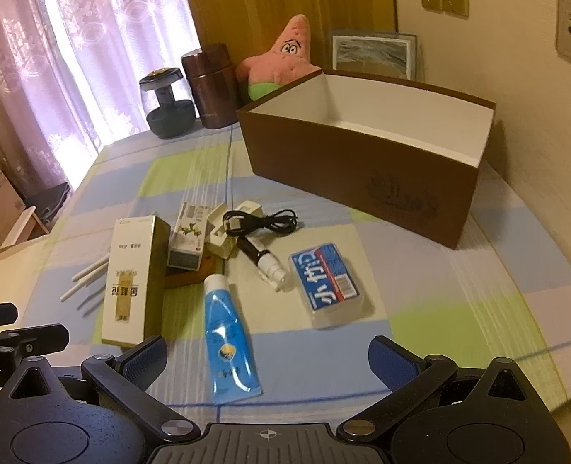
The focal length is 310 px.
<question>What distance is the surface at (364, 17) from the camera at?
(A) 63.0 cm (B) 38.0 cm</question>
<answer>A</answer>
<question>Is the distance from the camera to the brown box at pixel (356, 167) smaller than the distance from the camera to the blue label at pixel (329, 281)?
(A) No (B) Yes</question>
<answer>A</answer>
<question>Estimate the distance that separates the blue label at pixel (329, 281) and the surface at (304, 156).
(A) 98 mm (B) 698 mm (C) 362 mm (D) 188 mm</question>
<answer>D</answer>
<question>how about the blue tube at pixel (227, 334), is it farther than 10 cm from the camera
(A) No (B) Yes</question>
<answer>B</answer>
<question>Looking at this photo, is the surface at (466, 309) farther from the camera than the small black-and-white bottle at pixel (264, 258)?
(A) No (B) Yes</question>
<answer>A</answer>
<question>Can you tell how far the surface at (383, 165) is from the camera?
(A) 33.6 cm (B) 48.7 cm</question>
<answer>A</answer>
